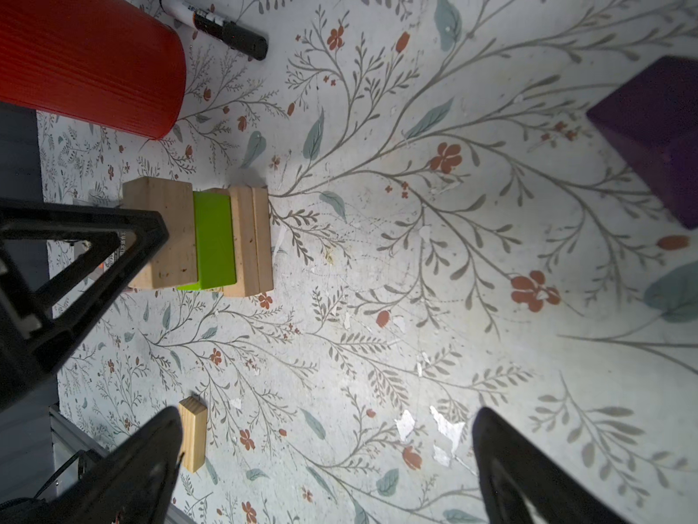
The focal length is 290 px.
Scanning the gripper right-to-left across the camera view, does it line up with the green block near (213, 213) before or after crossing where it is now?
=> after
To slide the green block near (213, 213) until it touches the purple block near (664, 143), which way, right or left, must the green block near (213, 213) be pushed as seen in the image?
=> right
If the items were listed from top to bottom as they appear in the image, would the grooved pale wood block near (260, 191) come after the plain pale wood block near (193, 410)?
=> no
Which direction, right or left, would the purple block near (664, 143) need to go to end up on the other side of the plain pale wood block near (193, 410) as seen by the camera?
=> left
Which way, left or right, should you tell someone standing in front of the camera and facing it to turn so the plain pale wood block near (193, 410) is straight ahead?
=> right
